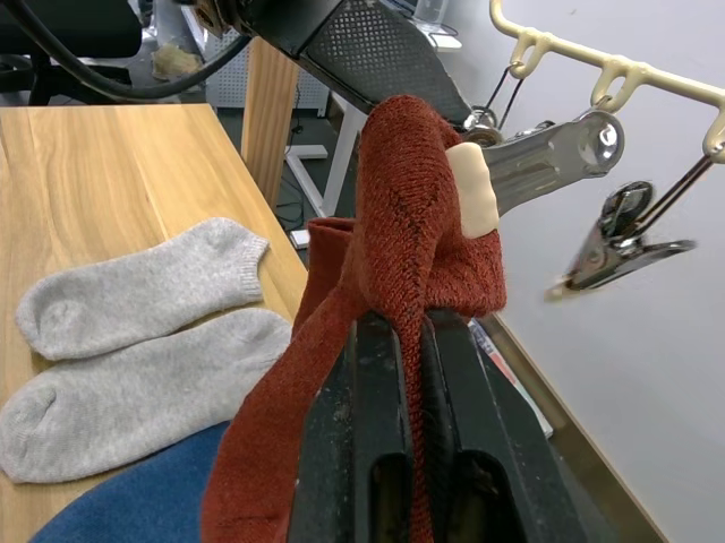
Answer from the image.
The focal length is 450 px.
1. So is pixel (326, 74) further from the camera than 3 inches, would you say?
Yes
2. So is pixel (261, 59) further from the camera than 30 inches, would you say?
No
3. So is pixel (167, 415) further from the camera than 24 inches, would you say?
No
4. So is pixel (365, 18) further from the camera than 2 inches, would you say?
Yes
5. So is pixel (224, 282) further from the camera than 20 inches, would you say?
No
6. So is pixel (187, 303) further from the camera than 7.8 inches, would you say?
Yes
